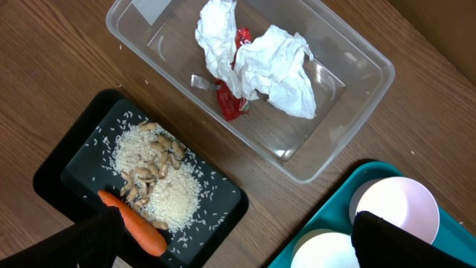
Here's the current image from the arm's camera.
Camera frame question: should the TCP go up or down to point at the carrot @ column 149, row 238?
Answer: Down
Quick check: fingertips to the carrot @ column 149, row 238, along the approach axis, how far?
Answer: ~18.2 cm
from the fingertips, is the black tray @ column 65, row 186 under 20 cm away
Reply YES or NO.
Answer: NO
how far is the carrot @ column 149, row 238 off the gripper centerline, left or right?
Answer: Left 13.2 cm
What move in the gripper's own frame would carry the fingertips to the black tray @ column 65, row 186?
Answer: Left 27.1 cm, then down 16.5 cm, then forward 22.8 cm
